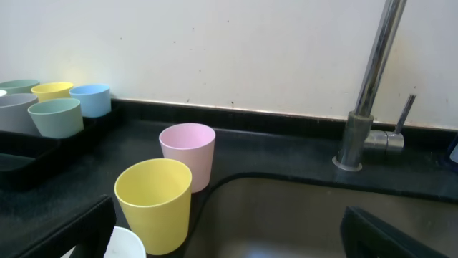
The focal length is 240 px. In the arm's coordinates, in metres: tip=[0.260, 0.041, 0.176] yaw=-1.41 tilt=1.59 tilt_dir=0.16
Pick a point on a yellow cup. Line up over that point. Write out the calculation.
Yellow cup: pixel (153, 183)
Going straight down, the gripper lands: below the image
Offset right in the image: about -0.093 m
Offset up in the image: about 0.143 m
Image right, in the arm's axes = (cos(yaw), sin(yaw)) = (cos(-1.41), sin(-1.41)) = (0.160, -0.987)
Image up, in the arm's axes = (-sin(yaw), cos(yaw)) = (0.987, 0.160)
Move = offset right * image right + offset up * image up = -0.093 * (0.160, -0.987) + 0.143 * (0.987, 0.160) = (0.126, 0.115) m
Target = tip + move = (0.260, 0.041) + (0.126, 0.115) = (0.386, 0.156) m
Distance to move = sqrt(0.126^2 + 0.115^2) = 0.171 m
Lined up before the move (within 0.02 m)? 0.171 >= 0.02, so no
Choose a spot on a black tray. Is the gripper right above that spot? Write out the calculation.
Black tray: pixel (44, 160)
Going straight down, the gripper lands: below the image
Offset right in the image: about -0.286 m
Offset up in the image: about 0.215 m
Image right, in the arm's axes = (cos(yaw), sin(yaw)) = (cos(-1.41), sin(-1.41)) = (0.160, -0.987)
Image up, in the arm's axes = (-sin(yaw), cos(yaw)) = (0.987, 0.160)
Move = offset right * image right + offset up * image up = -0.286 * (0.160, -0.987) + 0.215 * (0.987, 0.160) = (0.166, 0.317) m
Target = tip + move = (0.260, 0.041) + (0.166, 0.317) = (0.426, 0.358) m
Distance to move = sqrt(0.166^2 + 0.317^2) = 0.358 m
Lined up (within 0.02 m)? 0.358 >= 0.02, so no
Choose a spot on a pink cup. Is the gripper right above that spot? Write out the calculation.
Pink cup: pixel (187, 139)
Going straight down, the gripper lands: below the image
Offset right in the image: about -0.069 m
Offset up in the image: about 0.240 m
Image right, in the arm's axes = (cos(yaw), sin(yaw)) = (cos(-1.41), sin(-1.41)) = (0.160, -0.987)
Image up, in the arm's axes = (-sin(yaw), cos(yaw)) = (0.987, 0.160)
Move = offset right * image right + offset up * image up = -0.069 * (0.160, -0.987) + 0.240 * (0.987, 0.160) = (0.226, 0.107) m
Target = tip + move = (0.260, 0.041) + (0.226, 0.107) = (0.486, 0.148) m
Distance to move = sqrt(0.226^2 + 0.107^2) = 0.250 m
Lined up (within 0.02 m)? 0.250 >= 0.02, so no
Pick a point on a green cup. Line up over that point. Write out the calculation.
Green cup: pixel (56, 115)
Going straight down, the gripper lands: below the image
Offset right in the image: about -0.293 m
Offset up in the image: about 0.275 m
Image right, in the arm's axes = (cos(yaw), sin(yaw)) = (cos(-1.41), sin(-1.41)) = (0.160, -0.987)
Image up, in the arm's axes = (-sin(yaw), cos(yaw)) = (0.987, 0.160)
Move = offset right * image right + offset up * image up = -0.293 * (0.160, -0.987) + 0.275 * (0.987, 0.160) = (0.225, 0.333) m
Target = tip + move = (0.260, 0.041) + (0.225, 0.333) = (0.485, 0.374) m
Distance to move = sqrt(0.225^2 + 0.333^2) = 0.402 m
Lined up before the move (within 0.02 m)? 0.402 >= 0.02, so no
